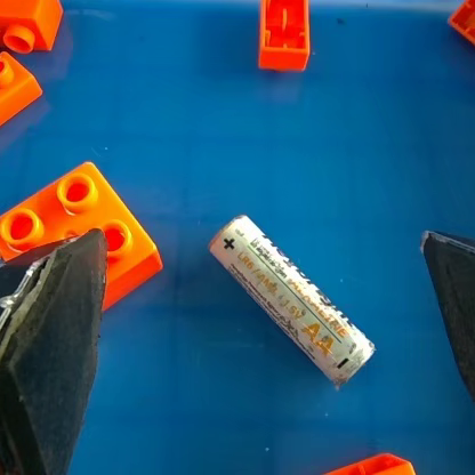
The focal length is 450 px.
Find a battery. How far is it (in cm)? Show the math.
Location: (292, 300)
Edge pixels: (221, 229), (359, 369)
Size in pixels = √((359 − 221)² + (369 − 229)²) = 197 px
True size ≈ 4.9 cm
Depth = focal length × true size ÷ size in pixels = 450 × 4.9 ÷ 197 = 11.2 cm
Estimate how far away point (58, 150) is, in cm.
14.7
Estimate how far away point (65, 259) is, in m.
0.077
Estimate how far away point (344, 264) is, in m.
0.131
